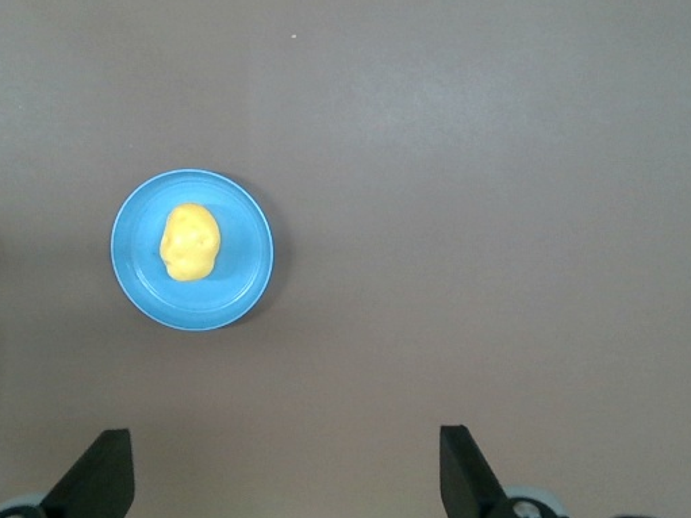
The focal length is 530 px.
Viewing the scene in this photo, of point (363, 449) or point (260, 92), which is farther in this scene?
point (363, 449)

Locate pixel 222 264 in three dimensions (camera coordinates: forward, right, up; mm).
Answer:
(637, -151, -6)

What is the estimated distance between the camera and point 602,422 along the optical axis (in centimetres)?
69.1

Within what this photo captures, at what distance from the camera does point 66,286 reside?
2.125ft

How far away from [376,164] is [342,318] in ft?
0.64

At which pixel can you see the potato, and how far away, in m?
(192, 244), 0.587 m

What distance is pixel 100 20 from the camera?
59.5 cm

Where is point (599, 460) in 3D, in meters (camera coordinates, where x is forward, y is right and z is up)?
(0.700, 0.331, -0.263)

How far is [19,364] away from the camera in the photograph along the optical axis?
66.4cm

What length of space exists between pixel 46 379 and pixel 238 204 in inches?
13.68

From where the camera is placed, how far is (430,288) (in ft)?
2.16

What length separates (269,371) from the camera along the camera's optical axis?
67.1cm

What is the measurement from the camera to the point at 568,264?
0.66m

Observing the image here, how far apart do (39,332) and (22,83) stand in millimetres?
312

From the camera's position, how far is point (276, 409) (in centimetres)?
68.0

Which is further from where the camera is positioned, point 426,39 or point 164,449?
point 164,449

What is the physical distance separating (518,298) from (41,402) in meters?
0.63

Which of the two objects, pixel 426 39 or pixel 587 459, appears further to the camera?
pixel 587 459
